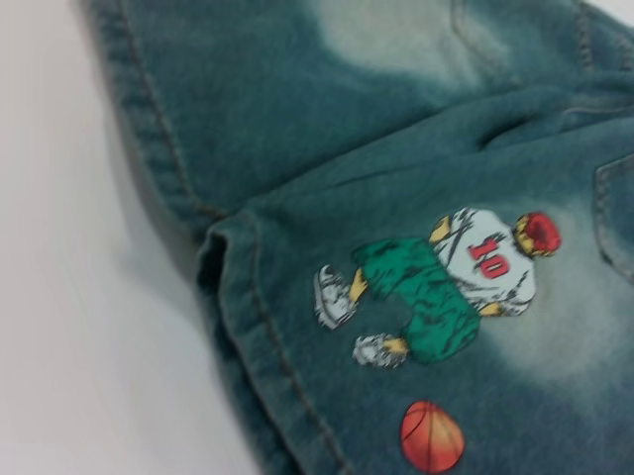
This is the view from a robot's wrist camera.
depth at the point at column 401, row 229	28.6 cm
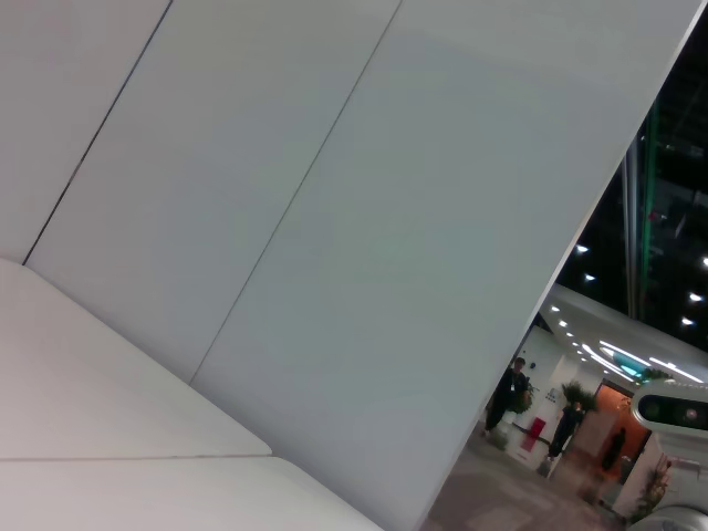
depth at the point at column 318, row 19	97.3 cm
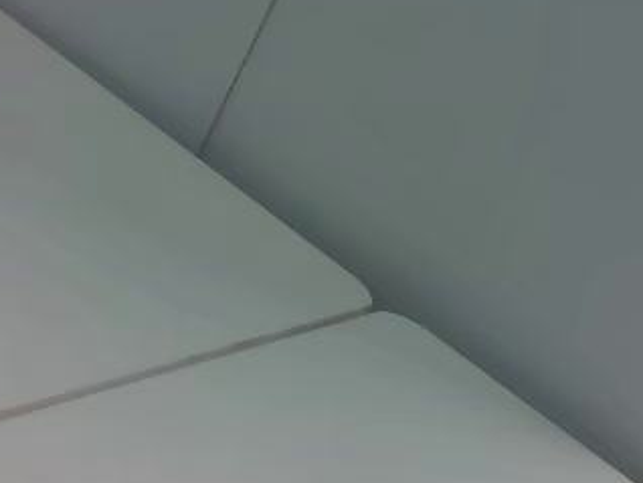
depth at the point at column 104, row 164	78.0 cm
